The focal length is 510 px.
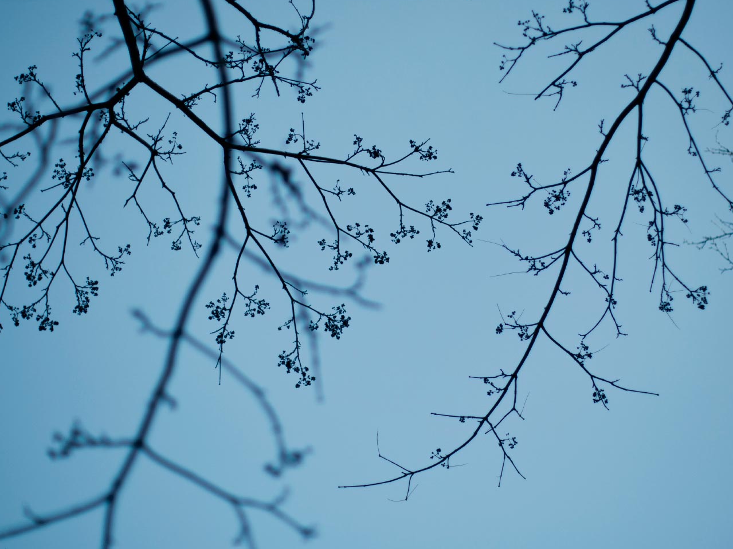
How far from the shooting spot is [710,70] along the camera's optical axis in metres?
2.96

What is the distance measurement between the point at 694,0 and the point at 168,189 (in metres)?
3.16

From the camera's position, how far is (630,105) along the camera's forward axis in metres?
2.98

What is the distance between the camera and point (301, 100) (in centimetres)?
307

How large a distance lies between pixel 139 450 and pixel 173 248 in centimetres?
121

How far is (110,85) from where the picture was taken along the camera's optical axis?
303cm

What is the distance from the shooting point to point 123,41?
3431mm

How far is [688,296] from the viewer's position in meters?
3.05

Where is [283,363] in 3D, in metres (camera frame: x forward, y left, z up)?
(2.98, 0.49, -0.53)

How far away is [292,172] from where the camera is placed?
10.1 feet

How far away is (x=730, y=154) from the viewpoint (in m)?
4.86

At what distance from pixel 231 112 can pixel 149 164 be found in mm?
648

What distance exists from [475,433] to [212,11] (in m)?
3.01

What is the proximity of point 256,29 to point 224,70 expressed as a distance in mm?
323

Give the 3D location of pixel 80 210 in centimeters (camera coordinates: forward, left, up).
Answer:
(315, 179, 39)

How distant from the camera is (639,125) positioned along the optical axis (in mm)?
3049

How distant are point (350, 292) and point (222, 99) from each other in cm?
138

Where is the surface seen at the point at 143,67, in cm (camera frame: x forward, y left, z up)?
(301, 132, 122)
